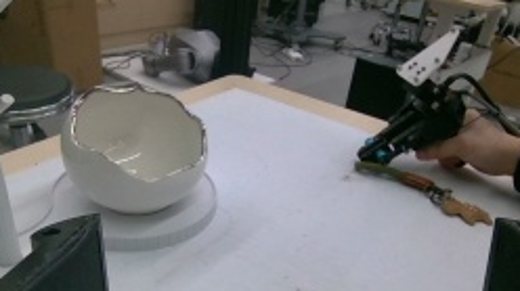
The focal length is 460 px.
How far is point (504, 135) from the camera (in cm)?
57.6
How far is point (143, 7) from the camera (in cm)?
327.2
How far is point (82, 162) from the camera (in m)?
0.392
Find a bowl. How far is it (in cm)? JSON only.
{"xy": [133, 137], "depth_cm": 47.3}
